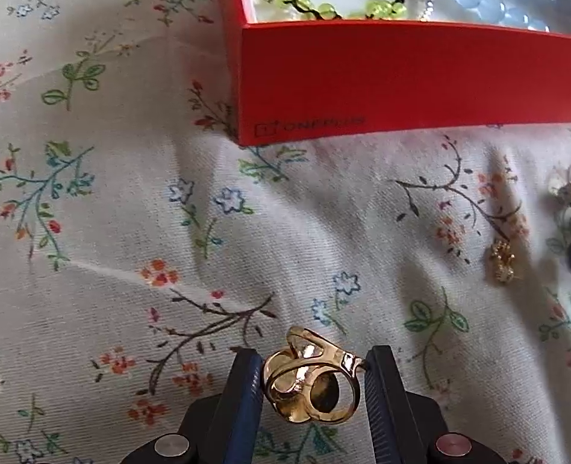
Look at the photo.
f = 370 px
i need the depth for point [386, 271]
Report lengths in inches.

5.7 in.

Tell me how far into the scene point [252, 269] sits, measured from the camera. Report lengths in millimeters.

139 mm.

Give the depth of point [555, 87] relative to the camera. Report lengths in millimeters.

149 mm.

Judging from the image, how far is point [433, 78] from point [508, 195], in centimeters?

5.7 cm.

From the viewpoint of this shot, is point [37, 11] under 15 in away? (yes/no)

Yes.

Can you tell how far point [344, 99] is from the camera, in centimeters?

14.3 cm.

